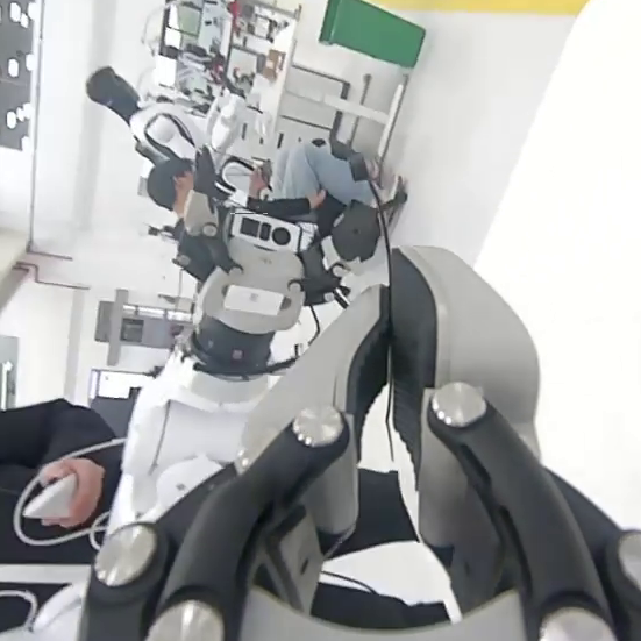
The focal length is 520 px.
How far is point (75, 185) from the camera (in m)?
6.080
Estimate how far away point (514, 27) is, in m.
1.819
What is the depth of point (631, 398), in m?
0.361
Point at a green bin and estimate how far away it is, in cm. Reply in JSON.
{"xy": [369, 28], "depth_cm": 239.0}
